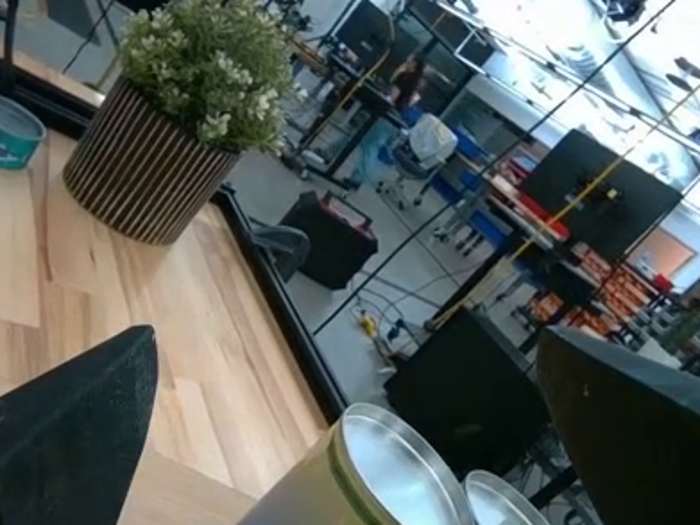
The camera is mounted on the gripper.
<question>How far into the scene is the plant @ x=181, y=110, counting from the camera?
(A) 28.0 centimetres
(B) 16.9 centimetres
(C) 46.6 centimetres
(D) 77.5 centimetres</question>
<answer>C</answer>
<question>What depth does the camera see the spot at x=181, y=158 at?
(A) 48.5 centimetres
(B) 25.6 centimetres
(C) 91.6 centimetres</question>
<answer>A</answer>
<question>At what distance from the camera does the spot at x=385, y=284 appear?
(A) 369.0 centimetres
(B) 677.7 centimetres</question>
<answer>A</answer>
<question>Is the distance from the camera to the spot at x=324, y=129 smaller than the distance from the camera to the spot at x=67, y=375?
(A) Yes
(B) No</question>
<answer>B</answer>
<question>The spot at x=15, y=90 is how far from the camera?
(A) 81.4 centimetres
(B) 35.4 centimetres
(C) 123.4 centimetres
(D) 53.7 centimetres</question>
<answer>D</answer>
